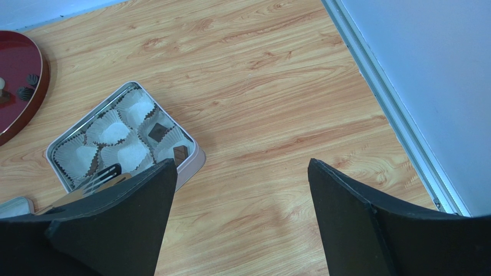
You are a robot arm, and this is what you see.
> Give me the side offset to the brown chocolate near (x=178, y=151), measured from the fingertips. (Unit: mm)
Roughly 104 millimetres left.
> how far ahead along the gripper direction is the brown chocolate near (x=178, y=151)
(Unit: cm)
The brown chocolate near (x=178, y=151) is 15.5 centimetres ahead.
